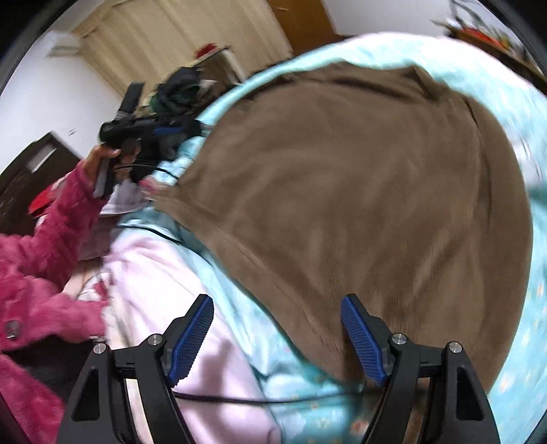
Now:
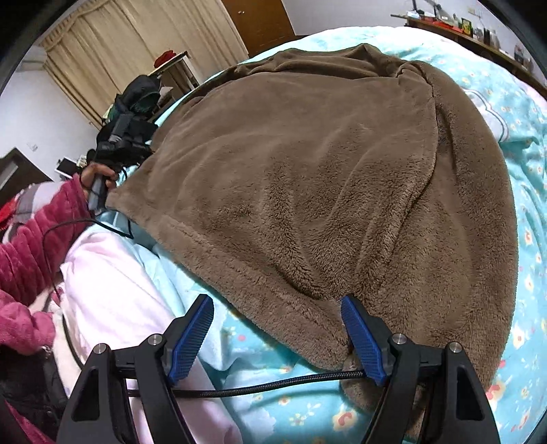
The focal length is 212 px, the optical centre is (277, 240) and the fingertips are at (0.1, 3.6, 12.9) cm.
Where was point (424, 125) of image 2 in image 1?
[463, 167]
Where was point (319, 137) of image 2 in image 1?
[369, 168]
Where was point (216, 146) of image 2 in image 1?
[269, 163]
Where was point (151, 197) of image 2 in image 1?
[204, 208]
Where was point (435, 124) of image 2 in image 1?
[473, 167]
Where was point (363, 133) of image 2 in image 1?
[409, 170]
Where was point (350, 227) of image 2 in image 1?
[391, 274]
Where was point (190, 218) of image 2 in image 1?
[247, 238]
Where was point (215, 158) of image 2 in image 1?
[269, 177]
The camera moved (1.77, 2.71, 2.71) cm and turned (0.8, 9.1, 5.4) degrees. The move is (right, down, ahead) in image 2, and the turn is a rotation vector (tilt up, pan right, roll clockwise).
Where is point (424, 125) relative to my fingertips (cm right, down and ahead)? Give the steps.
Same point in image 1: (463, 167)
Lens distortion: too large to triangulate
Depth ≈ 17.0 cm
Right of the camera ≈ 16.8 cm
Down from the camera ≈ -13.1 cm
Offset = (right, down, depth) − fingertips = (16.8, -13.1, 17.0) − (0.1, 3.6, 12.9) = (16.7, -16.7, 4.1) cm
Between the fingers? no
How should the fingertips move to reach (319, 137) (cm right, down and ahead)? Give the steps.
Same point in image 1: (369, 168)
Lens distortion: too large to triangulate
Depth ≈ 22.0 cm
Right of the camera ≈ 4.9 cm
Down from the camera ≈ -12.0 cm
Offset = (right, down, depth) − fingertips = (4.9, -12.0, 22.0) − (0.1, 3.6, 12.9) = (4.8, -15.6, 9.1) cm
Between the fingers? no
